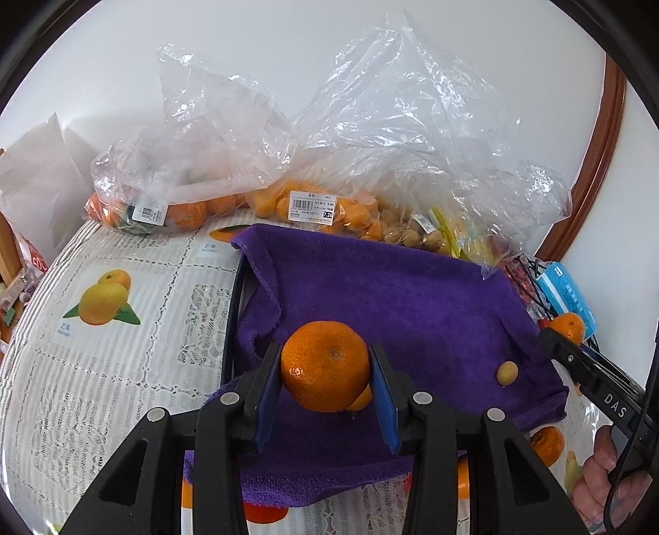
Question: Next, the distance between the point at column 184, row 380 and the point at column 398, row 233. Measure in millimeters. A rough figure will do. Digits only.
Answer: 285

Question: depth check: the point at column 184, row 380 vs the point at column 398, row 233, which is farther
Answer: point at column 398, row 233

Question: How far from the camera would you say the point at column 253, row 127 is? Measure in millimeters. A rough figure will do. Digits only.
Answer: 160

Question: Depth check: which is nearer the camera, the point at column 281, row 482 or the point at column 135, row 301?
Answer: point at column 281, row 482

